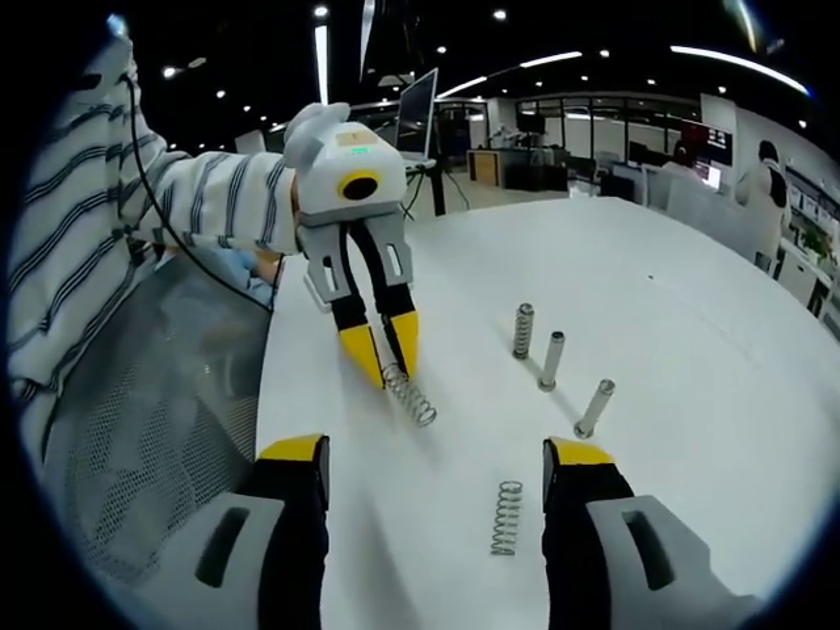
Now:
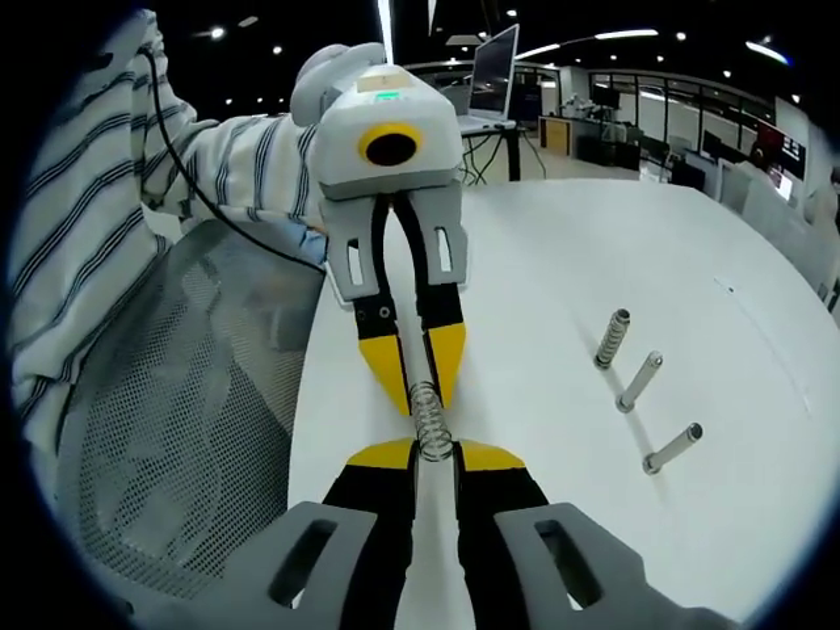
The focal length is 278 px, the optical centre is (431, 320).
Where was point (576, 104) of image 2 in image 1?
[504, 134]
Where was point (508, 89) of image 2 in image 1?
[428, 130]
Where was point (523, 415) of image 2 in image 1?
[452, 407]
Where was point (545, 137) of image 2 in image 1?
[474, 170]
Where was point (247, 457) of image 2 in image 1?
[216, 478]
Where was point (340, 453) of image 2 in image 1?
hidden
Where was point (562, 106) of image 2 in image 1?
[490, 138]
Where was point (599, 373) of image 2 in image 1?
[518, 363]
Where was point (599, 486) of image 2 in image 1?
[534, 455]
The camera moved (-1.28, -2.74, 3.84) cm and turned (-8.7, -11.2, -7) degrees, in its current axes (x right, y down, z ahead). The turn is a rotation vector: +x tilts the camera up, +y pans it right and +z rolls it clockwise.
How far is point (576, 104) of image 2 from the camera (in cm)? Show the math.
In image 1: (504, 134)
Lens distortion: too large to triangulate
Depth by eye: about 331.8 cm
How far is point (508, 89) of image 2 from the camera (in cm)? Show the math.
In image 1: (428, 130)
Lens distortion: too large to triangulate
Depth by eye: about 39.8 cm
